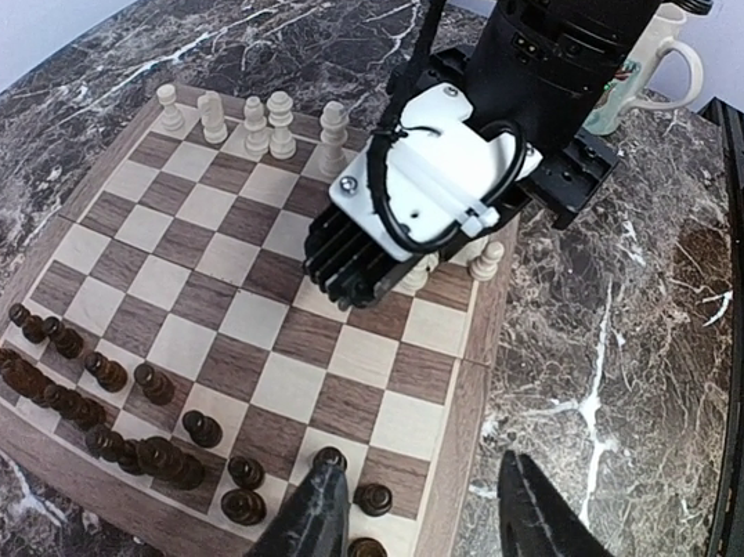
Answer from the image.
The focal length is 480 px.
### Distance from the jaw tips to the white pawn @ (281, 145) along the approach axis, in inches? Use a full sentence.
Counting only the direction the gripper points, the white pawn @ (281, 145) is ahead of the jaw tips by 9.1 inches.

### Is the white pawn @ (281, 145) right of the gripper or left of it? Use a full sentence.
Relative to the gripper, the white pawn @ (281, 145) is on the left.

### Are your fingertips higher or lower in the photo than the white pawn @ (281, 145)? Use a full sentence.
The fingertips are lower in the photo.

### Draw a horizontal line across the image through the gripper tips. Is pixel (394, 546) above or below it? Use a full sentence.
In the image, pixel (394, 546) is below the gripper tips.

